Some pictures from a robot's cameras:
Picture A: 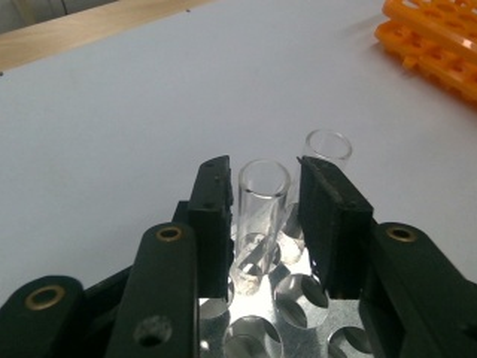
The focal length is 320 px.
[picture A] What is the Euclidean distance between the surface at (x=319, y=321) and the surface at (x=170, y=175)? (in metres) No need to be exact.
0.15 meters
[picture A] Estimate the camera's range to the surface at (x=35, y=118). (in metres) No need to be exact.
0.26 meters
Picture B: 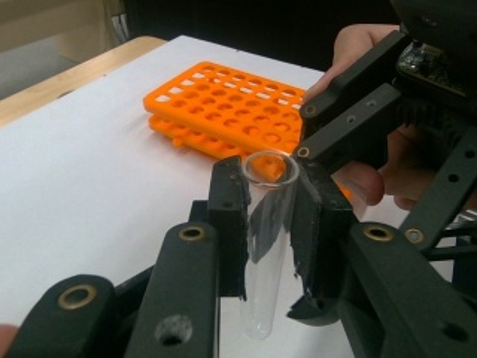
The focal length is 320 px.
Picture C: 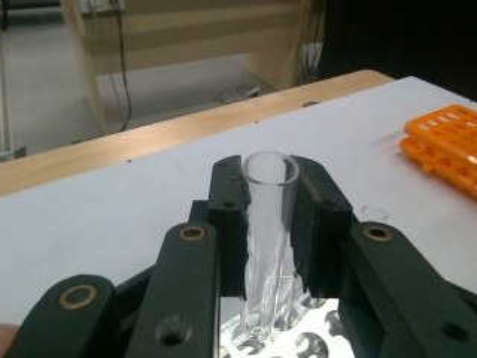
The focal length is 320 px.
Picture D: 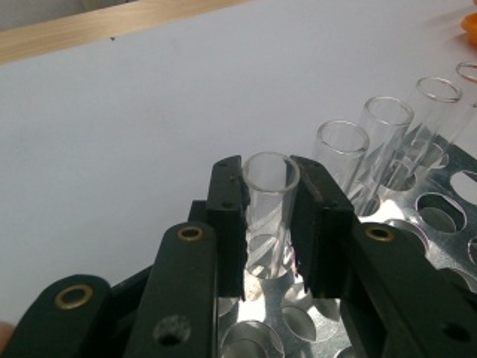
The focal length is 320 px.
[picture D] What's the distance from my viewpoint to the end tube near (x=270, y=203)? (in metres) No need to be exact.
0.09 meters
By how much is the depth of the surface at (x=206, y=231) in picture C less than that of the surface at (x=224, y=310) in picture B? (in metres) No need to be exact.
0.16 meters
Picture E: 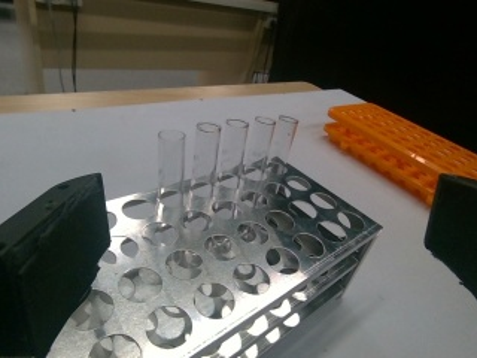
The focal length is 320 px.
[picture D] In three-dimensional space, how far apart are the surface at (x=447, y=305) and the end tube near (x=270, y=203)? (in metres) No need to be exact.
0.05 meters
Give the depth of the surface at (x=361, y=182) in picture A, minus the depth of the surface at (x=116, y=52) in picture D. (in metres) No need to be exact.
-0.07 meters
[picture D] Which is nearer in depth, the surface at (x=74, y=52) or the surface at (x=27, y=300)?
The surface at (x=27, y=300)
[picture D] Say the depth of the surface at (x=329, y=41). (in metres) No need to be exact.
0.34 meters
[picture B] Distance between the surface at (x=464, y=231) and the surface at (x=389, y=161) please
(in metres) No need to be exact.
0.07 meters
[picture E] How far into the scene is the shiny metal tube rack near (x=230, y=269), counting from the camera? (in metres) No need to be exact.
0.16 meters
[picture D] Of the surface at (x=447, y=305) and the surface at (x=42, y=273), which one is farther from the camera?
The surface at (x=42, y=273)
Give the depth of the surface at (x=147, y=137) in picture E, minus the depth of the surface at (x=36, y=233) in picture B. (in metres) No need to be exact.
0.12 meters
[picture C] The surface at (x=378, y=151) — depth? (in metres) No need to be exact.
0.45 meters
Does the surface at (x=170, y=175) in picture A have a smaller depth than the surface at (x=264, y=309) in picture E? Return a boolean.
False
